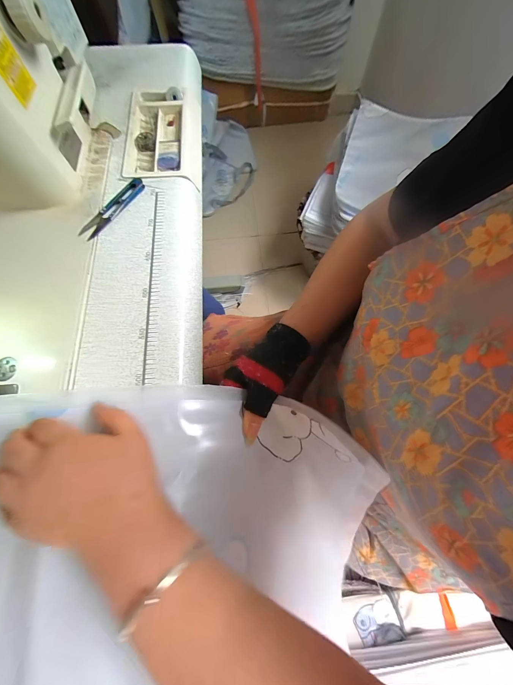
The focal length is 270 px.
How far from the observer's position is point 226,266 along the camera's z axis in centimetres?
126.1

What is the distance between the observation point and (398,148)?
83.5 centimetres

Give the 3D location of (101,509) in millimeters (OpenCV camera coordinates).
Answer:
(-102, 110, 176)

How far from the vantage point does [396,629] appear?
1.794ft

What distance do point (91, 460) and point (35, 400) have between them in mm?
116

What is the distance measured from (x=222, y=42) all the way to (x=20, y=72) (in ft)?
4.514

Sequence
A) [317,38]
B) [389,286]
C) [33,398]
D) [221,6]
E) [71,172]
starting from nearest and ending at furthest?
1. [389,286]
2. [33,398]
3. [71,172]
4. [221,6]
5. [317,38]

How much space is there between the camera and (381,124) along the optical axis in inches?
33.12

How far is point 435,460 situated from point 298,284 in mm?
1062

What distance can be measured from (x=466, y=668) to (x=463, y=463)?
0.599 metres

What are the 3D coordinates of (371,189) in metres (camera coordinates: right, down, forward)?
(0.335, -0.446, 0.780)

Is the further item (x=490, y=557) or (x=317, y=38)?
(x=317, y=38)

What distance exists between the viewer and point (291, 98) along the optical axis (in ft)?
4.783

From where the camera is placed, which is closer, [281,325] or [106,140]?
[281,325]

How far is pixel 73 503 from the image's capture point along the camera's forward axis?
0.178 meters

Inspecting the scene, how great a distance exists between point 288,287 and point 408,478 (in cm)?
104.1

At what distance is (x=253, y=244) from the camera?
1263 mm

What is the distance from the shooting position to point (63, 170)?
0.324 meters

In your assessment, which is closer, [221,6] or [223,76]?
[221,6]

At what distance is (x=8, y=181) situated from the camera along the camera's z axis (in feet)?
1.002

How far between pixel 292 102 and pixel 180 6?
25.43 inches

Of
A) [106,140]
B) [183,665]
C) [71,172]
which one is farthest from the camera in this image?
[106,140]

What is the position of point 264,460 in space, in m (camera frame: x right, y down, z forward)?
(0.009, 0.129, 0.293)
